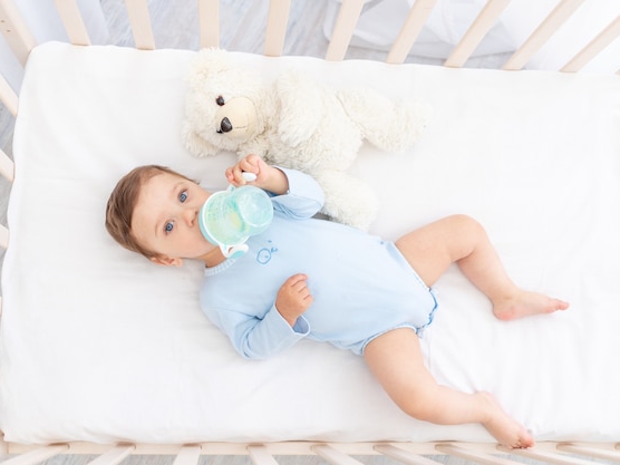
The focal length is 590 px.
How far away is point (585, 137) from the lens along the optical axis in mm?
1244

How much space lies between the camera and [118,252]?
44.7 inches

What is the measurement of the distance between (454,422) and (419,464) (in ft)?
0.44

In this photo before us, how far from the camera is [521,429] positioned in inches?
42.6

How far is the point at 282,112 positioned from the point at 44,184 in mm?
503

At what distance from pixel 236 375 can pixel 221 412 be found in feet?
0.23

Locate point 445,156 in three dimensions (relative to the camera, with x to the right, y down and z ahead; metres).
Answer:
(0.28, -0.16, 1.22)

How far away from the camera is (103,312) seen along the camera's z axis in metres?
1.11

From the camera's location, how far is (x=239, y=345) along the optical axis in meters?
1.08

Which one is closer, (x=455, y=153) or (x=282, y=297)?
(x=282, y=297)

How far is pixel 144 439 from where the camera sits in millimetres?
1077

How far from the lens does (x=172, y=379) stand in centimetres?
109

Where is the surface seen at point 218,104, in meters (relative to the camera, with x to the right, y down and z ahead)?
(-0.17, -0.23, 1.07)

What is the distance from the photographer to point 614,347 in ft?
3.77

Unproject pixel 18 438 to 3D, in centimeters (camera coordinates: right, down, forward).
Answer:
(-53, 38, 106)

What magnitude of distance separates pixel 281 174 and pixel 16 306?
57 centimetres

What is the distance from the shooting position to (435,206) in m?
1.20

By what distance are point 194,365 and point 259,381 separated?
0.13 metres

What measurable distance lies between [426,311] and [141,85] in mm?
728
